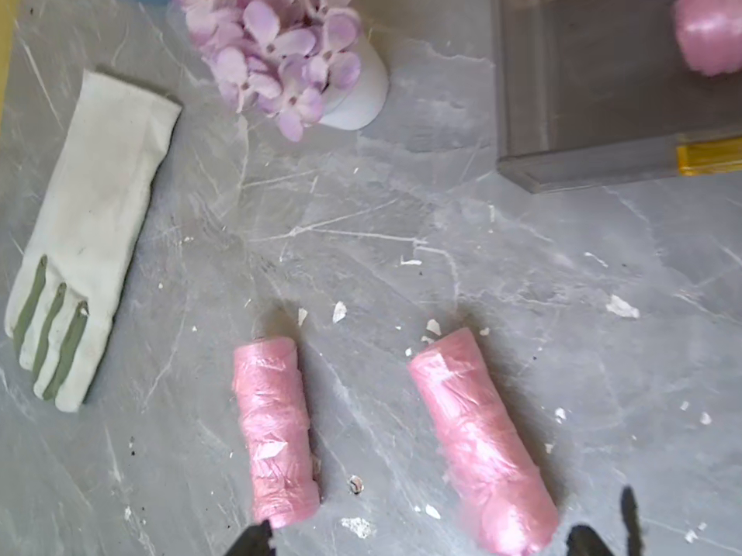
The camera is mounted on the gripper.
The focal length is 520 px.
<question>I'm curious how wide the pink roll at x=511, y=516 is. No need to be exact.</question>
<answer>about 4 cm</answer>
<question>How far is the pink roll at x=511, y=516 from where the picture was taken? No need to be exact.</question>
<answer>about 24 cm</answer>
